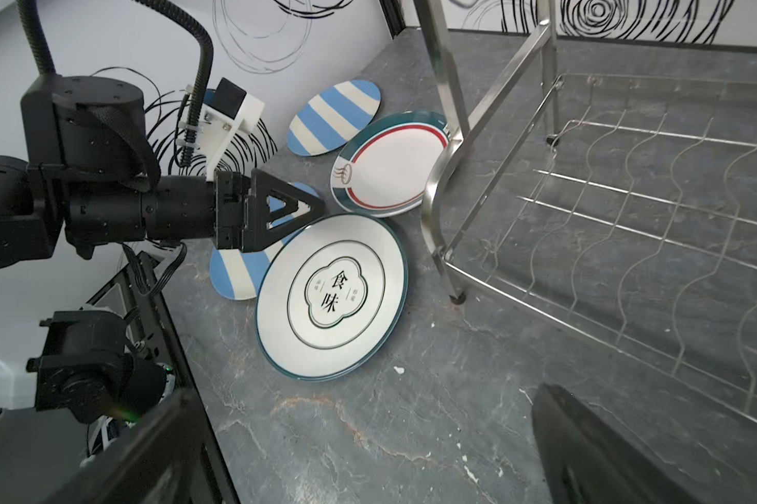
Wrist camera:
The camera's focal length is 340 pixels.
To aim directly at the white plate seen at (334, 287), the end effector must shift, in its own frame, down.
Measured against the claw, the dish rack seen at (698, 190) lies right.
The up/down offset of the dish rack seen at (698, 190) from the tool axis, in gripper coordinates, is 4.9 centimeters down.
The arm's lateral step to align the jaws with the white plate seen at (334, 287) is 3.6 centimeters left.
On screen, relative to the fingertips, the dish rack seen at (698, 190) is higher.
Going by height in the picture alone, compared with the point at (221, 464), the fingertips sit higher.
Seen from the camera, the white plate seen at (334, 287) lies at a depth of 43.3 centimeters.
